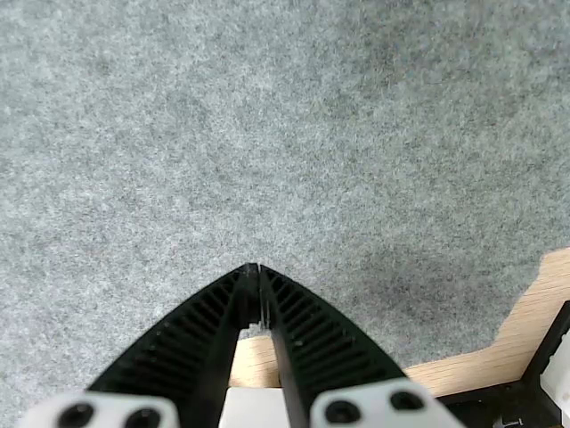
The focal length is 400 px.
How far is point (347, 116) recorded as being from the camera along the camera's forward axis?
0.688 feet

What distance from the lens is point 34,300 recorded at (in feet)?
0.804

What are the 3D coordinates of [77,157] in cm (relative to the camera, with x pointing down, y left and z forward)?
(-2.8, 10.5, 21.8)

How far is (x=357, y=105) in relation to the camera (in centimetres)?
20.8

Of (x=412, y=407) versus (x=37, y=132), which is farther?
(x=37, y=132)

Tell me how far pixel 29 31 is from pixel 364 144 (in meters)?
0.177

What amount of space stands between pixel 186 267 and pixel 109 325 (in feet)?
0.206

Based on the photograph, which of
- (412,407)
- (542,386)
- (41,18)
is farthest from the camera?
(542,386)

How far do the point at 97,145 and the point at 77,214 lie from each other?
0.042 m

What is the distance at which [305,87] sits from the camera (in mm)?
206

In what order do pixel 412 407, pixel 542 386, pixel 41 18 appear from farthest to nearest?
pixel 542 386 → pixel 41 18 → pixel 412 407

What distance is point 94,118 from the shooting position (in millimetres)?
212

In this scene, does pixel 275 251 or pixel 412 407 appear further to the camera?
pixel 275 251

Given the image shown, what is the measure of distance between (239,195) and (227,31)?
83mm

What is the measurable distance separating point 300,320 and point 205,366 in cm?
2.7

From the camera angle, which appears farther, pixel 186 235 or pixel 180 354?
pixel 186 235

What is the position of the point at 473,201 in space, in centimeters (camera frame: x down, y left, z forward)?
(-0.5, -11.0, 22.3)

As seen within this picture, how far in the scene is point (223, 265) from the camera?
0.773 feet

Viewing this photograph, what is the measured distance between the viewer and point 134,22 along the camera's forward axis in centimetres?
19.7

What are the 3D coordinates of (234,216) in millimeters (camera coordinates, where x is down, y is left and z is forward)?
(3, 22, 227)

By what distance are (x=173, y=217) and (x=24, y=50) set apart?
0.111 metres

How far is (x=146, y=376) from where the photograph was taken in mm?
85

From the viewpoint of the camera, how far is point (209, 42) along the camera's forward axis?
200 millimetres
